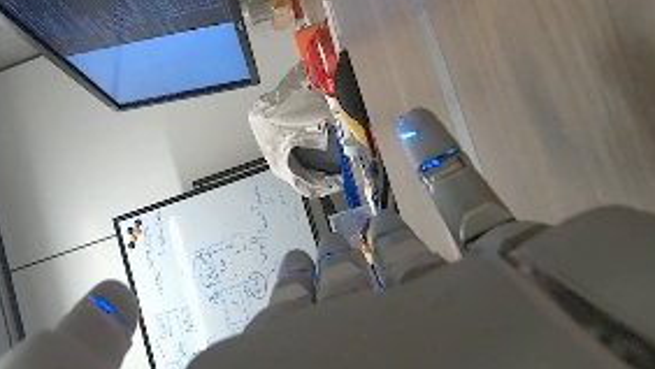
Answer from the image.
- more distant of the monitor at pixel (114, 15) / the spot at (340, 75): monitor at pixel (114, 15)
- the whiteboard at pixel (226, 261) distance from lens (cm): 199
- distance the whiteboard at pixel (226, 261) to the monitor at pixel (114, 15) (cm): 131
- the spot at (138, 261) observed depth (cm): 200
- the spot at (512, 49) z-depth (cm): 20
- spatial distance the spot at (409, 31) to the spot at (138, 261) (cm): 191
